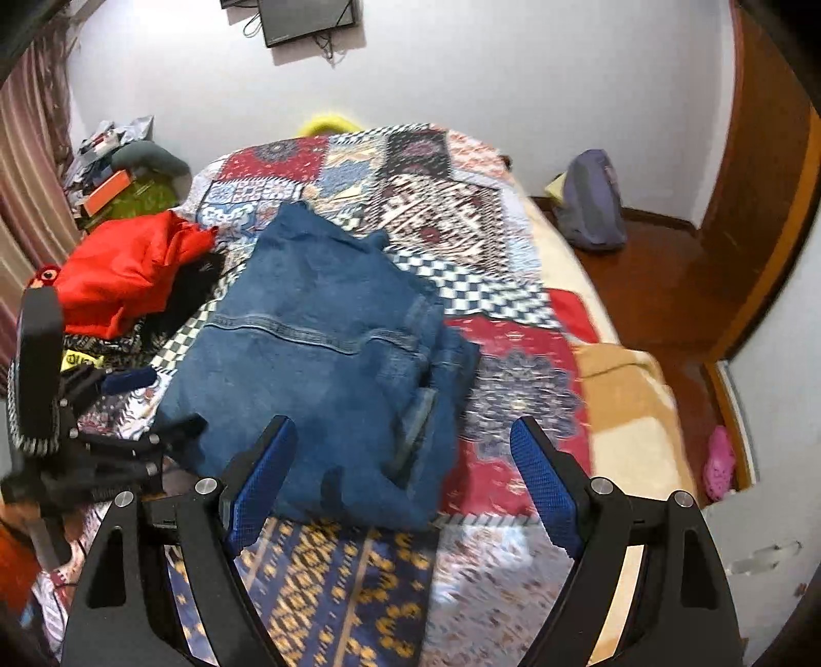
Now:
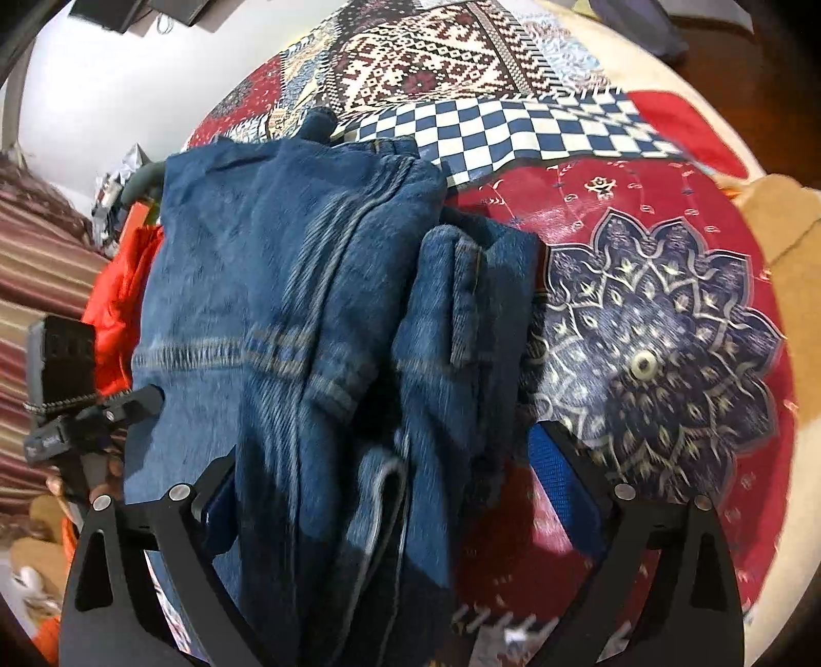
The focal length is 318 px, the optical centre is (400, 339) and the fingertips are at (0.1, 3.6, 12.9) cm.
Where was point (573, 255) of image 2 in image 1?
[494, 360]
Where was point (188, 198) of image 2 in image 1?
[300, 239]
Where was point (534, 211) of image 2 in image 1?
[480, 338]
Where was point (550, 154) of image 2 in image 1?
[495, 314]
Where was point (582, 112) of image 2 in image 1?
[518, 295]
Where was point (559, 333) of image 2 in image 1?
[481, 388]
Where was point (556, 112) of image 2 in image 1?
[505, 292]
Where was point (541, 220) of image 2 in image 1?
[483, 342]
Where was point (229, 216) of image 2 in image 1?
[335, 269]
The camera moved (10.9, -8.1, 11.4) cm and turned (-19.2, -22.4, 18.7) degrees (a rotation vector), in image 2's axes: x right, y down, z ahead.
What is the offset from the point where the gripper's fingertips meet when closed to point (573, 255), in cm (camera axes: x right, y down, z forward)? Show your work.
Same point in image 1: (494, 360)
Lens distortion: too large to triangulate
Depth ~ 11.0 cm
Right of the camera ~ 6.9 cm
Down from the camera ~ -3.3 cm
Offset = (right, down, depth) - fingertips = (6.9, -3.3, 11.0) - (0.1, 3.6, 12.9) = (6.8, -6.9, -1.9) cm
Between the fingers? no
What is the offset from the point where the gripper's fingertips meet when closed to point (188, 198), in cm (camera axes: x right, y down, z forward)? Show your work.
Same point in image 1: (300, 239)
Lens distortion: too large to triangulate
Depth ~ 14.7 cm
Right of the camera ~ -12.9 cm
Down from the camera ~ -8.6 cm
Offset = (right, down, depth) - fingertips = (-12.9, -8.6, 14.7) - (0.1, 3.6, 12.9) = (-13.0, -12.2, 1.8) cm
Between the fingers? no
